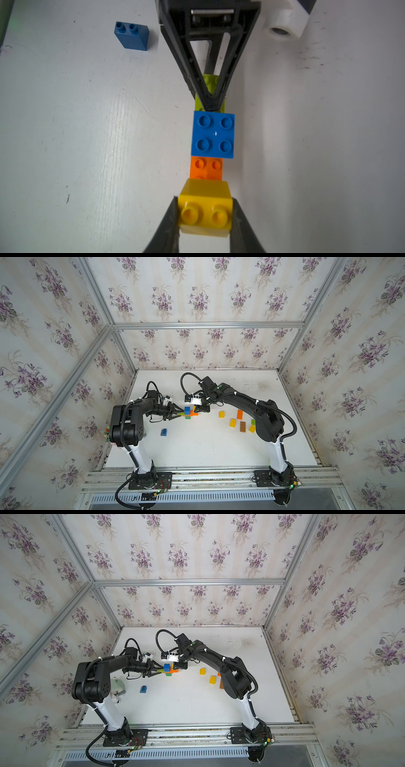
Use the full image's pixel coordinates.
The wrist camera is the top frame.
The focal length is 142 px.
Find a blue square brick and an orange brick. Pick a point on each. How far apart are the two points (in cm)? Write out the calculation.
Blue square brick: at (212, 135), depth ≈ 10.5 cm
Orange brick: at (205, 170), depth ≈ 11.2 cm
Gap in the image plane ≈ 2.7 cm
Depth gap = 11.2 - 10.5 = 0.7 cm
Total distance = √(gap in the image plane² + depth gap²) = √(2.7² + 0.7²) = 2.8 cm
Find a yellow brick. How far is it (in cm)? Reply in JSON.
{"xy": [205, 196], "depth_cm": 8.1}
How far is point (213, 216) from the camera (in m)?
0.079
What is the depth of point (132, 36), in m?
0.187
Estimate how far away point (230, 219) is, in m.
0.080
